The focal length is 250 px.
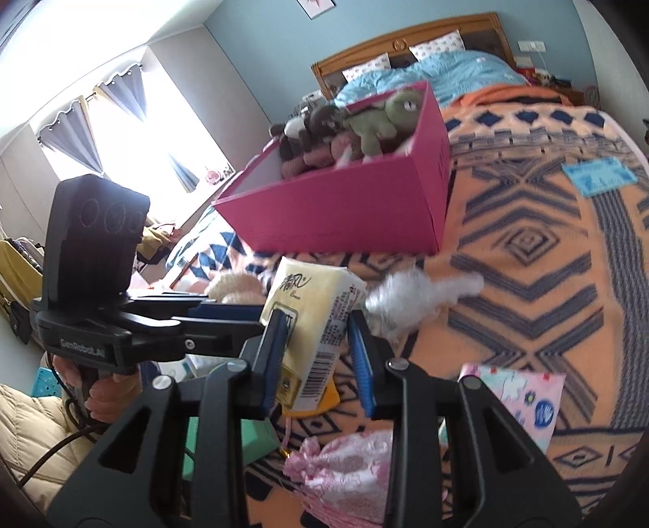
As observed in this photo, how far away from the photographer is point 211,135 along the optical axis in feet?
7.36

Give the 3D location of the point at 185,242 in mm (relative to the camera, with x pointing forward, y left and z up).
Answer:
(1132, 642, 64)

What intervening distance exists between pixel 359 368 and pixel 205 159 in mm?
2900

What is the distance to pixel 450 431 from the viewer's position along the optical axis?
56 mm

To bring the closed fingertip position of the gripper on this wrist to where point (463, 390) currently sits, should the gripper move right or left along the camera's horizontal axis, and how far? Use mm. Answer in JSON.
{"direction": "right", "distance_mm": 46}

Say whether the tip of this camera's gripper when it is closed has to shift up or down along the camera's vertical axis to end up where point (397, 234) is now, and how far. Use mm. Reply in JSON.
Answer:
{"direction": "up", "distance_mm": 56}

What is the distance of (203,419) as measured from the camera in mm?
51

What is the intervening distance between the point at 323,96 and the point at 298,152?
86.73 inches

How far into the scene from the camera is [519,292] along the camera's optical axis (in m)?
0.15

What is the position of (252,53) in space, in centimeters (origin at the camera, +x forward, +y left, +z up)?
(205.3, 69.0, 225.1)

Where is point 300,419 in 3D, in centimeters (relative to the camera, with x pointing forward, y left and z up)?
(17.4, 1.1, -13.6)

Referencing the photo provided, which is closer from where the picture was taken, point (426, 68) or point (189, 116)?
point (426, 68)

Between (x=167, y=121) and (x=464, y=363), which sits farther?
(x=167, y=121)

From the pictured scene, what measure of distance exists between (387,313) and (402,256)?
0.09 meters

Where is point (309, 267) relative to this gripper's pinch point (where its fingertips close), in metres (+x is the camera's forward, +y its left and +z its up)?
(0.001, 0.004, 0.030)

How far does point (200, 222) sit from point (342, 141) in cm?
102.2

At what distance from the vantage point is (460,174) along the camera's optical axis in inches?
10.64

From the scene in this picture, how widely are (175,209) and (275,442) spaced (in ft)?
8.78

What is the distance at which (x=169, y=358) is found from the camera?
97 millimetres

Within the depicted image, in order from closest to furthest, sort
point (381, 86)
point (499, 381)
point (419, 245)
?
point (499, 381) → point (419, 245) → point (381, 86)

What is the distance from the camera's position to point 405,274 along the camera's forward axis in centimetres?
17.2

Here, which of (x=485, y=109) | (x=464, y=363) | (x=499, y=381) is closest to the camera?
(x=499, y=381)

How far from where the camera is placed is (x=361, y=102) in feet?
1.16

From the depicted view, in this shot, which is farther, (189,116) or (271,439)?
(189,116)

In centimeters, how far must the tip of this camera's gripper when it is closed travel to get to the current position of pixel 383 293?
7.2

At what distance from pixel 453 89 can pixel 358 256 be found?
1121 mm

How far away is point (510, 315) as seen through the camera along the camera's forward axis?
141 millimetres
